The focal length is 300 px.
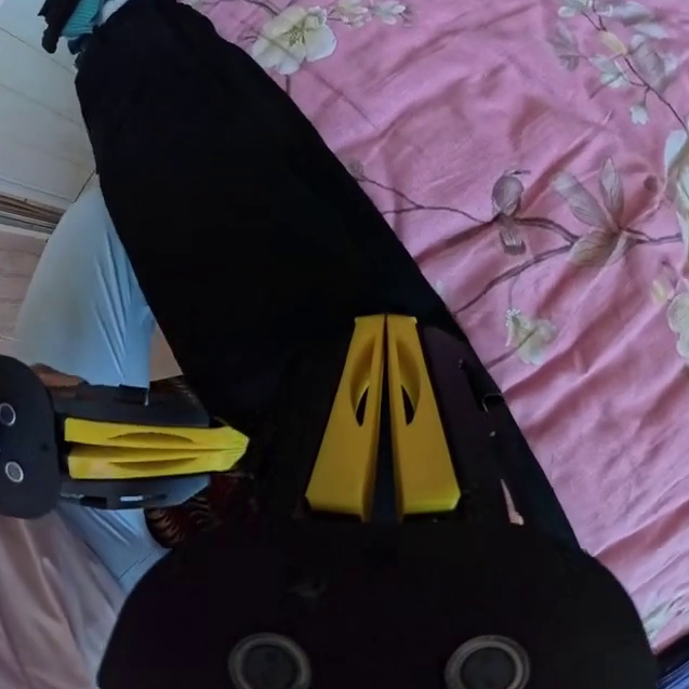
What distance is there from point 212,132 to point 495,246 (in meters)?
0.20

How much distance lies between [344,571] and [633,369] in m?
0.19

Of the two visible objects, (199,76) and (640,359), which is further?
(199,76)

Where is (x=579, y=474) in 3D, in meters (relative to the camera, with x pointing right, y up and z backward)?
(0.138, -0.083, -0.140)

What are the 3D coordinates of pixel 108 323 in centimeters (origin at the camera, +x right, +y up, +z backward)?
(-24.4, 1.6, -26.4)

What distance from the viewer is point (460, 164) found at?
148mm

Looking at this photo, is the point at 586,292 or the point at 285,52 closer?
the point at 586,292

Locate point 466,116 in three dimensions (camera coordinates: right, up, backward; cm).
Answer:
(7.2, 14.1, -14.4)

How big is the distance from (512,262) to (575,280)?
0.133 ft

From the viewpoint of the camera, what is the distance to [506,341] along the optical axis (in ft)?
0.49

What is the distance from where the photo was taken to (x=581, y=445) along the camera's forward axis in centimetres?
13.9

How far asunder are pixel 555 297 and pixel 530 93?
0.466 feet

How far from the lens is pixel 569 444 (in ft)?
0.47

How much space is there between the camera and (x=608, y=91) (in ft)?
0.38

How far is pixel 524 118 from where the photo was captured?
135 millimetres

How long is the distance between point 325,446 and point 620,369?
0.567 feet

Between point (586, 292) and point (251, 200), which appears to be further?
point (251, 200)

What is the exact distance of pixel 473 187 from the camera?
14.8cm

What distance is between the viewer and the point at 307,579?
4.4cm

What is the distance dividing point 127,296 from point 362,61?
309 mm

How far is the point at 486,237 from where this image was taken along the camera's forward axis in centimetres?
14.9
